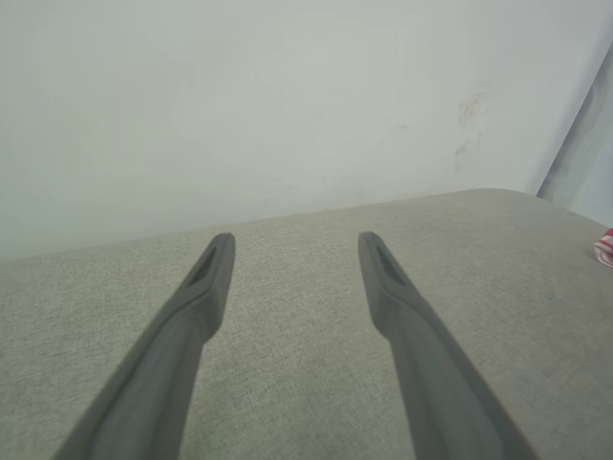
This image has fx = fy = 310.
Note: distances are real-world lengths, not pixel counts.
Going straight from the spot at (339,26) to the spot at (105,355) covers 48 cm.
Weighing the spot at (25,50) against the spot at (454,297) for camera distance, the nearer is the spot at (454,297).
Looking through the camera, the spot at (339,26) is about 45 cm away.
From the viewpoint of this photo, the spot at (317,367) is 19 cm away.
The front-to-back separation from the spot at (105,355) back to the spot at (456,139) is 49 cm.
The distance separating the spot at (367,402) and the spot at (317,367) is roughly 3 cm.
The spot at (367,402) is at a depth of 17 cm.
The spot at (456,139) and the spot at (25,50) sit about 71 cm from each other.
